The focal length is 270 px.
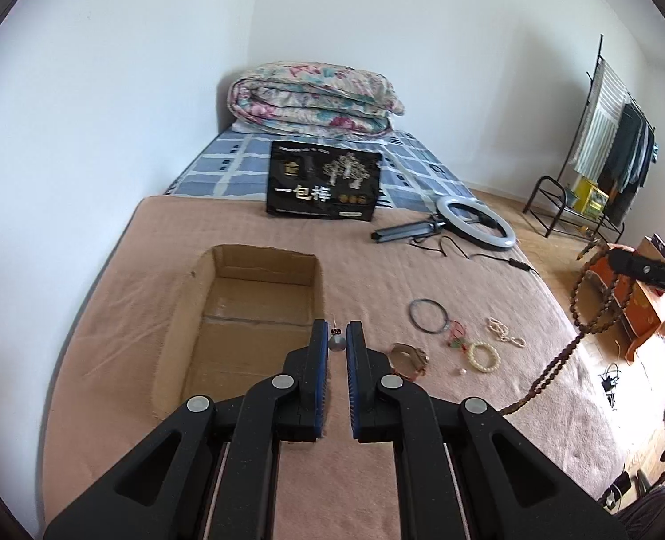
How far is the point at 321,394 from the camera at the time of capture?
0.262 ft

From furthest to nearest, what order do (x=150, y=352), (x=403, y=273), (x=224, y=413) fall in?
(x=403, y=273) > (x=150, y=352) > (x=224, y=413)

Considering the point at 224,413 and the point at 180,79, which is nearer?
the point at 224,413

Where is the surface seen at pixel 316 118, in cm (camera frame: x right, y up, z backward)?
(-6.9, 62.5, -100.7)

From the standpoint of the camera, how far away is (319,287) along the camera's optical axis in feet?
1.198

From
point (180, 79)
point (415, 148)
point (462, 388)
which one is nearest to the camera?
point (462, 388)

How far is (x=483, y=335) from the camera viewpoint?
0.404m

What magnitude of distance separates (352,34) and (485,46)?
2.885 feet

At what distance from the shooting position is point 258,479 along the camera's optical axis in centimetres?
4.5

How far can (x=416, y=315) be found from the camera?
0.421 m

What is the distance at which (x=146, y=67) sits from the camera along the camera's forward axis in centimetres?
35.2

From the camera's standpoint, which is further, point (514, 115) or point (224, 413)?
point (514, 115)

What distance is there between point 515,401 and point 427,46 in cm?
174.0

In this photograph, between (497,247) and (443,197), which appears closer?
(497,247)

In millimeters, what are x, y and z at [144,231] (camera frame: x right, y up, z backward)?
(-372, 73, -446)

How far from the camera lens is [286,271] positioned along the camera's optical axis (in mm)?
407

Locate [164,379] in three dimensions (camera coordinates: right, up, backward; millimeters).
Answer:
(-174, -116, -230)

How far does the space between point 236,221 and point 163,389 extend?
0.371 m

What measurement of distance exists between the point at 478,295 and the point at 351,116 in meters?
0.920

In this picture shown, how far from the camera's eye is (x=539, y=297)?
0.499 m

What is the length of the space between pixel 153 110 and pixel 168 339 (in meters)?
0.540

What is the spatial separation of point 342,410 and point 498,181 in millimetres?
2177

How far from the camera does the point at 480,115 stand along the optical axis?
4.724ft
